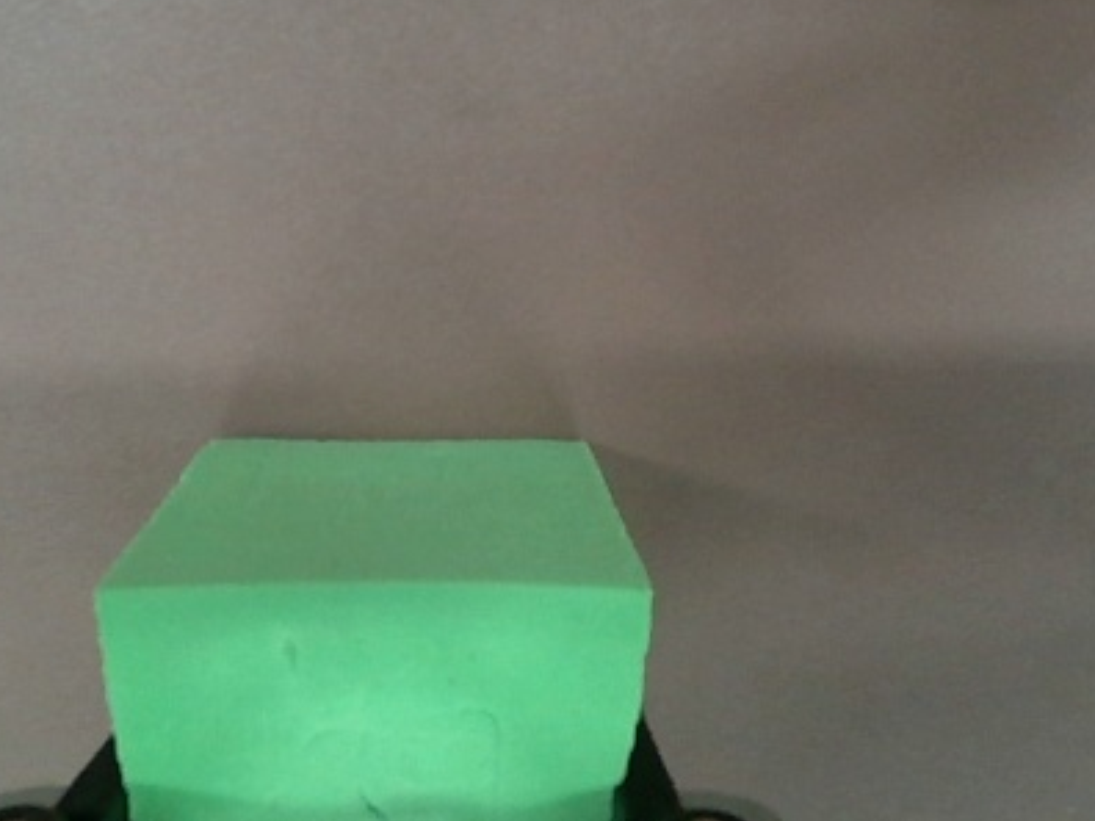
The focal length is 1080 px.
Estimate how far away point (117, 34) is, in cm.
16.4
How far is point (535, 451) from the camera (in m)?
0.17
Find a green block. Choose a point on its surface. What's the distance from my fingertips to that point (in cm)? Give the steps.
Where the fingertips would meet: at (389, 770), depth ≈ 16.4 cm
Green block: at (377, 642), depth ≈ 11.6 cm
Ahead = object depth - fingertip depth = 11.6 - 16.4 = -4.8 cm
Right of the fingertips ≈ 0.2 cm
Down from the fingertips ≈ -3.2 cm
Total distance = √(ahead² + right² + down²) = √((-4.8)² + 0.2² + (-3.2)²) = 5.8 cm
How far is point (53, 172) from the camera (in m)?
0.17
